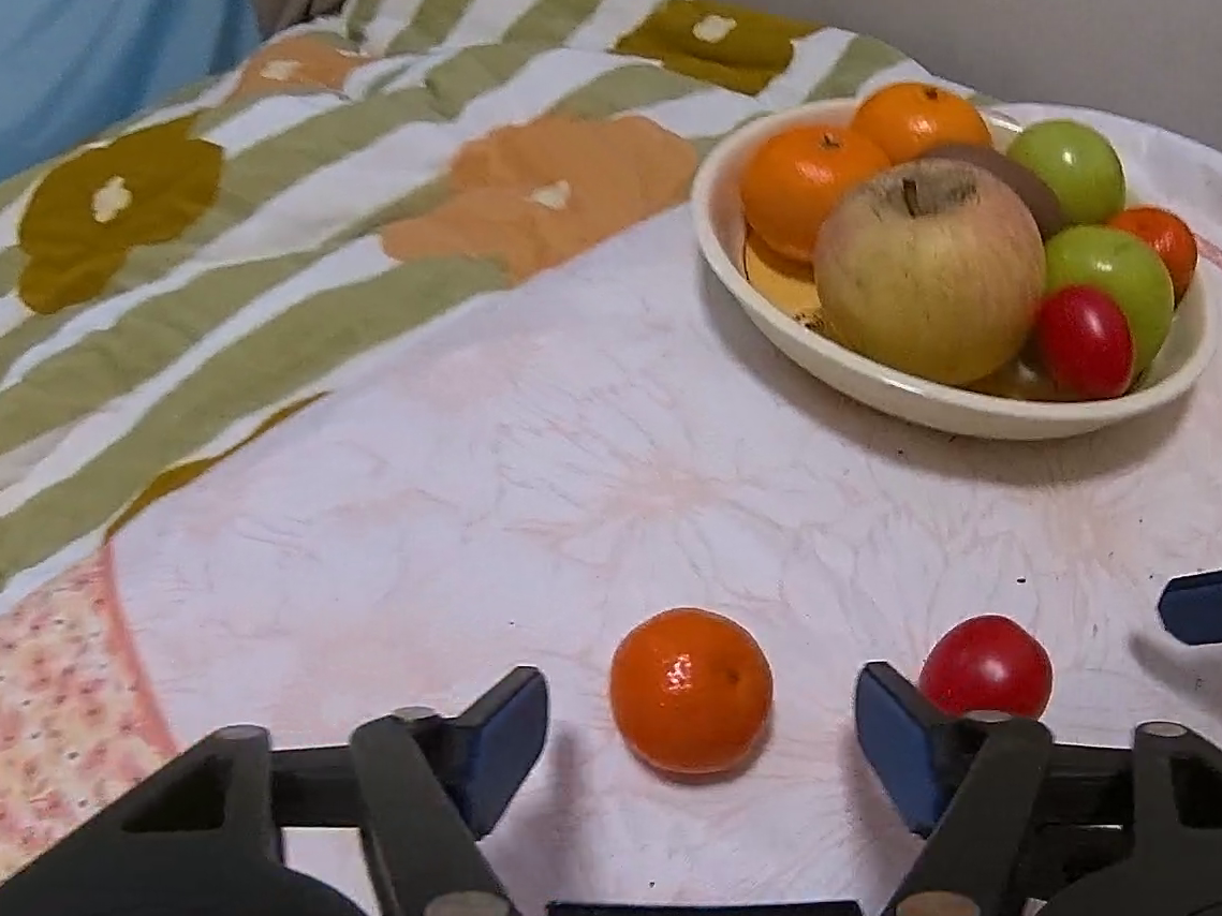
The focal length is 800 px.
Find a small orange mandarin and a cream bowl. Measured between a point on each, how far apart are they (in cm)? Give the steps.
Small orange mandarin: at (690, 690), depth ~ 16.5 cm
Cream bowl: at (943, 399), depth ~ 21.0 cm
Offset in the image plane ~ 9.5 cm
Depth offset = 21.0 - 16.5 = 4.5 cm
Straight-line distance = sqrt(offset in the image plane**2 + depth offset**2) = sqrt(9.5**2 + 4.5**2) = 10.5 cm
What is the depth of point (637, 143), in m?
0.666
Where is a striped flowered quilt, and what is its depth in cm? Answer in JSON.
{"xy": [214, 185], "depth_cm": 60.2}
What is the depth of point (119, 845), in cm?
6.1
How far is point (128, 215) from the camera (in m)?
0.595
